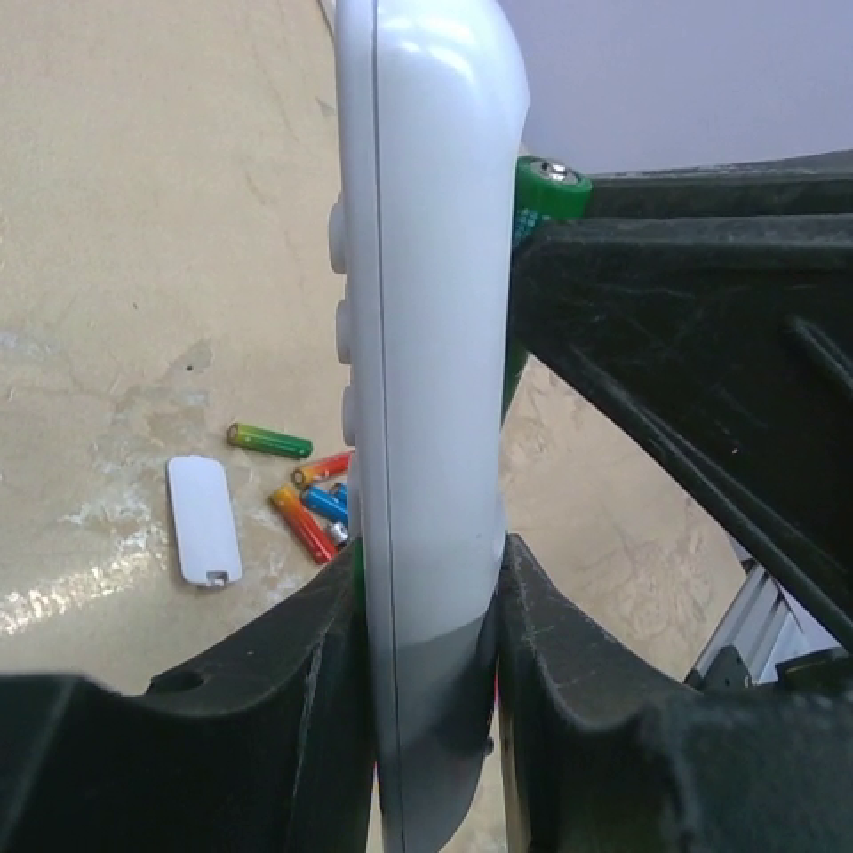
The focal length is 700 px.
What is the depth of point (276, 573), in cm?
32.4
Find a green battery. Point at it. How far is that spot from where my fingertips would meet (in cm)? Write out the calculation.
Where the fingertips would meet: at (442, 546), depth ~ 14.8 cm
Green battery: at (246, 436), depth ~ 33.4 cm
Forward = object depth - fingertip depth = 33.4 - 14.8 = 18.6 cm
Right of the fingertips ~ -10.5 cm
Down from the fingertips ~ -2.2 cm
Distance = sqrt(forward**2 + right**2 + down**2) = sqrt(18.6**2 + (-10.5)**2 + (-2.2)**2) = 21.5 cm
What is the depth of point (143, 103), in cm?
38.6
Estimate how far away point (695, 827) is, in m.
0.029
